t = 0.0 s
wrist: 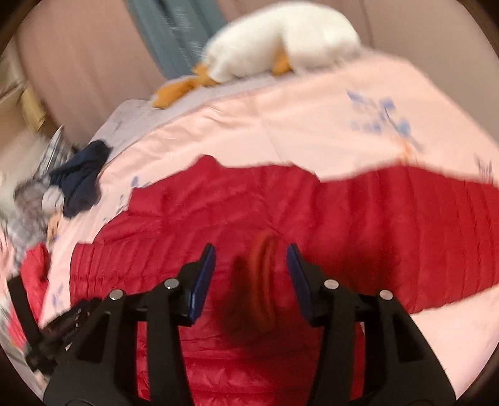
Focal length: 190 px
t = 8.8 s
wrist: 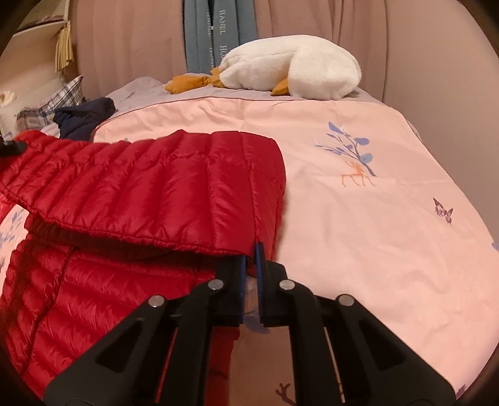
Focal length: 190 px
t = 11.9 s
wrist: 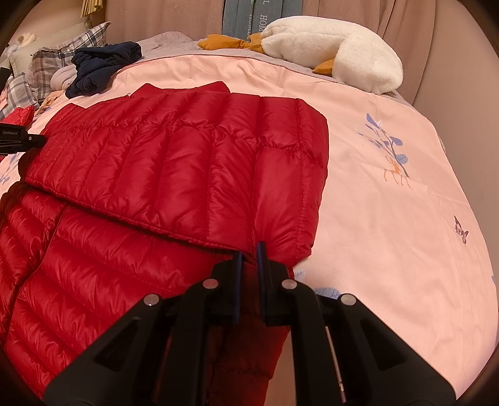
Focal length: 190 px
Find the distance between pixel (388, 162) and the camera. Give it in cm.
Roughly 24.9 centimetres.
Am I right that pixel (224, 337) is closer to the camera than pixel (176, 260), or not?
Yes.
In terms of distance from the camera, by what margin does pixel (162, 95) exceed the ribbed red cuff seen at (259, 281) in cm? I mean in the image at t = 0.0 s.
Roughly 49.2 centimetres.
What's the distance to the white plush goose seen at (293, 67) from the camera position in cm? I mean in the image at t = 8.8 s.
Roughly 42.5 centimetres.
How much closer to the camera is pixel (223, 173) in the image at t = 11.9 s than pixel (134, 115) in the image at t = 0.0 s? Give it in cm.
69.9 centimetres.
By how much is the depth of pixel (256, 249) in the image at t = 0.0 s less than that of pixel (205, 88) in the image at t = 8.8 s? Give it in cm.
38.3 centimetres.
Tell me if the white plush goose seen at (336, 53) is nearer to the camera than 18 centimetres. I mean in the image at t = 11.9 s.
No.
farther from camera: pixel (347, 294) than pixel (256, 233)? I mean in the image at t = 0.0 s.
No.
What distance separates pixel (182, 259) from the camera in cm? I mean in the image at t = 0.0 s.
Roughly 18.1 centimetres.
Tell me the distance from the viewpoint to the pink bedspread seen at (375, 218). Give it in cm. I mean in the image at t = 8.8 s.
Roughly 19.9 centimetres.
